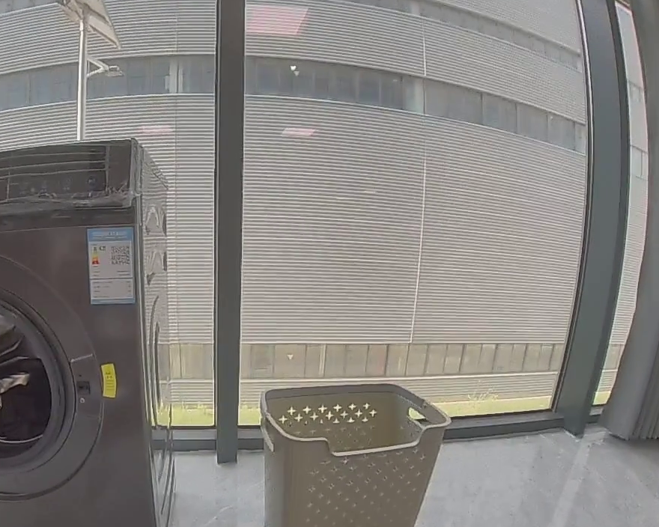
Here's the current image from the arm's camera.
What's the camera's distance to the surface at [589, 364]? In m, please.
1.51 m.
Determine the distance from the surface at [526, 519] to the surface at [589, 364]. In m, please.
0.84 m.
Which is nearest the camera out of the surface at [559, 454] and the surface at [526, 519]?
The surface at [526, 519].
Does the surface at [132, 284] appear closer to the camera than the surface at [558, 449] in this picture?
Yes.
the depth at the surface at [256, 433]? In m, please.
1.18 m.
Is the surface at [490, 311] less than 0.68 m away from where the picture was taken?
No.
